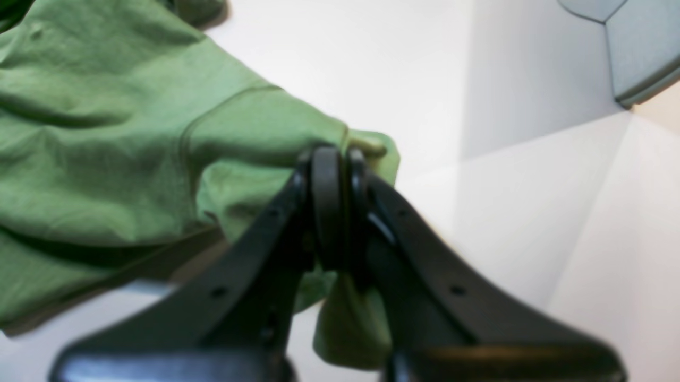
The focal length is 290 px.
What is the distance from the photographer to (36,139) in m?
0.180

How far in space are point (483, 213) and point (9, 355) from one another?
37.1cm

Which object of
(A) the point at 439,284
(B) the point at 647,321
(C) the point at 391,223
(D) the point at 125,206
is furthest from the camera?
(B) the point at 647,321

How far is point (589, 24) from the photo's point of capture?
0.321 metres

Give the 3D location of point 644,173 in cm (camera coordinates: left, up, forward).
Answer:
(-29.5, 1.7, 27.8)

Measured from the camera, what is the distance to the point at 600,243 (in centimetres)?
25.5

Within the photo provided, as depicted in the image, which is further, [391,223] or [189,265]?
[189,265]

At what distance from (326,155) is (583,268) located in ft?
0.878

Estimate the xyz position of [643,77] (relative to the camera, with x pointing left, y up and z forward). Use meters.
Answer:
(-0.278, 0.105, 0.262)

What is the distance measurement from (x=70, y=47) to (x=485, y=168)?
32.4 centimetres

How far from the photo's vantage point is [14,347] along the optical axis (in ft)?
0.642

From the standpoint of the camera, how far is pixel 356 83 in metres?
0.274

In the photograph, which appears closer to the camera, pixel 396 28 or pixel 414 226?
pixel 414 226

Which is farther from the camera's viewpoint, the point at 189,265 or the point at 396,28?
the point at 396,28

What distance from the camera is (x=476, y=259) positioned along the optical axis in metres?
0.243

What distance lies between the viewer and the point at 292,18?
284 millimetres

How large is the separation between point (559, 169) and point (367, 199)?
0.859 feet

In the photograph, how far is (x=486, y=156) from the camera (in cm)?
26.6

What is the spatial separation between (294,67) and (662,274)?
38.2 cm

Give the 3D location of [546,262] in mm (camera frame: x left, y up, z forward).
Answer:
(-175, -61, 247)

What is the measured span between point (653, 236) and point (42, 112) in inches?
19.29

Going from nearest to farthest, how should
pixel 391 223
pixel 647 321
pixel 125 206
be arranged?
pixel 391 223 → pixel 125 206 → pixel 647 321

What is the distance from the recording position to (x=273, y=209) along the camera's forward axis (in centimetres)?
8.8
